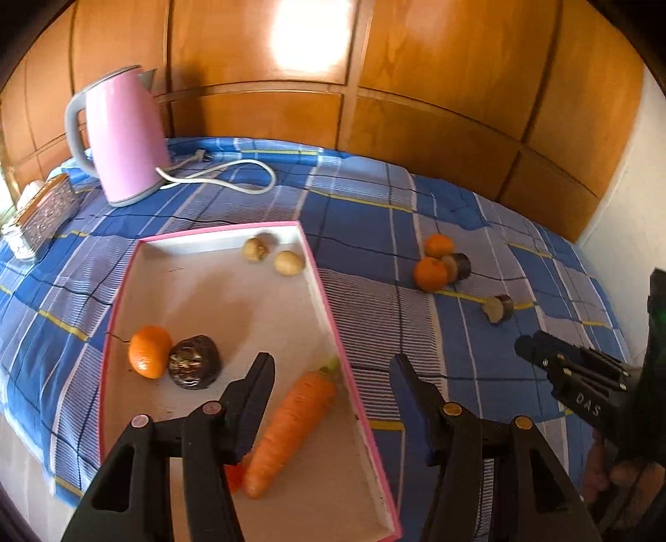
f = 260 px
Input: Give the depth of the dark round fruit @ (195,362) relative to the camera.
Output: approx. 0.157 m
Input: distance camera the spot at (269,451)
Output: approx. 0.128 m
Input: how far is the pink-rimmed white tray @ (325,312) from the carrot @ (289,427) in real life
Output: approx. 0.093 m
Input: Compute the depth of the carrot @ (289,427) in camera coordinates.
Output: approx. 0.138 m
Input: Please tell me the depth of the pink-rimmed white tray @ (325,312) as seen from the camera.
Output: approx. 0.200 m
